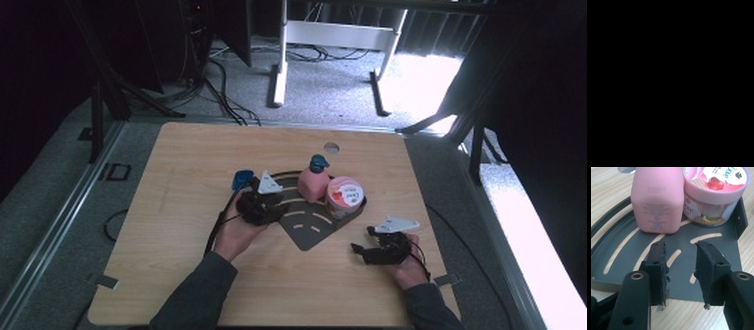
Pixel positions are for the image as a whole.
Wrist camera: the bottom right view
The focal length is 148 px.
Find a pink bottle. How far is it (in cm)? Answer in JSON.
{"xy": [657, 199], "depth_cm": 17.7}
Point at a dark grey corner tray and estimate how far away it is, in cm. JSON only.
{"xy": [594, 269], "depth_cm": 20.9}
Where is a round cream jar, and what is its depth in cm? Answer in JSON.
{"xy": [714, 195], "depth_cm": 19.4}
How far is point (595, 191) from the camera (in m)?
0.302
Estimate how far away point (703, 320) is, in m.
0.176
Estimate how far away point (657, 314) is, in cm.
18.0
